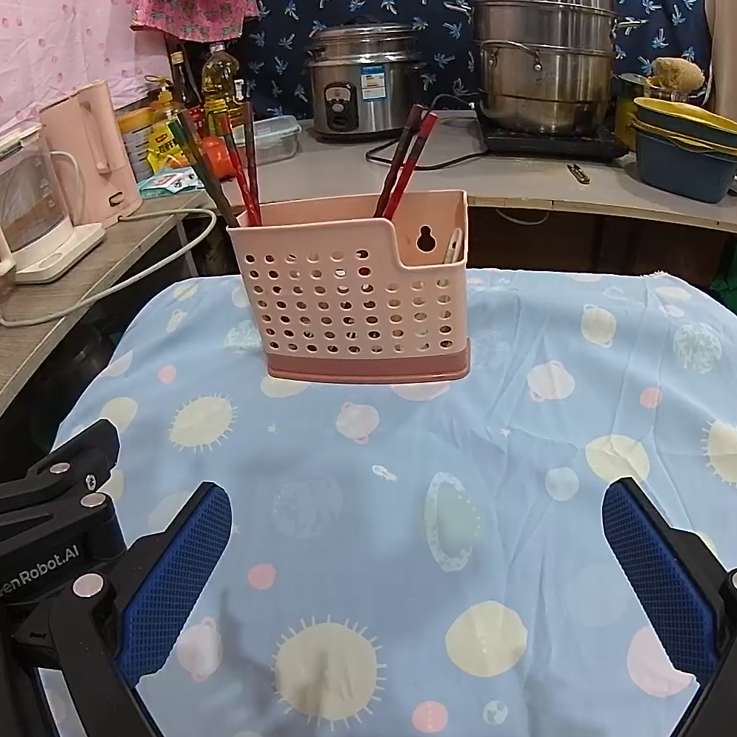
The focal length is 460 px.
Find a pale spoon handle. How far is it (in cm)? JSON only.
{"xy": [453, 245], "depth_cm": 36.9}
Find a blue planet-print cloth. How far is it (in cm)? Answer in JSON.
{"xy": [489, 455], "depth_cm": 32.4}
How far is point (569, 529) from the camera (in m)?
0.273
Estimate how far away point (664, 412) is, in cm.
33.2
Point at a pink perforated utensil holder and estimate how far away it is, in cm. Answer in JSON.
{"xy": [352, 299], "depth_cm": 34.8}
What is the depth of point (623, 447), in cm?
31.8
